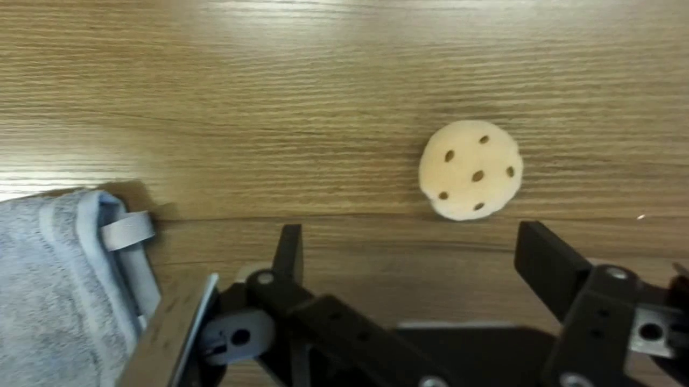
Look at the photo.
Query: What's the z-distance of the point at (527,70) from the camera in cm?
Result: About 21.8 centimeters
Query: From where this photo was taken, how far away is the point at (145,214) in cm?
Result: About 25.7 centimeters
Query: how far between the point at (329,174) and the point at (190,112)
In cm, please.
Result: About 9.6 centimeters
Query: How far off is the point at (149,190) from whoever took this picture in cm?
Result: About 26.2 centimeters
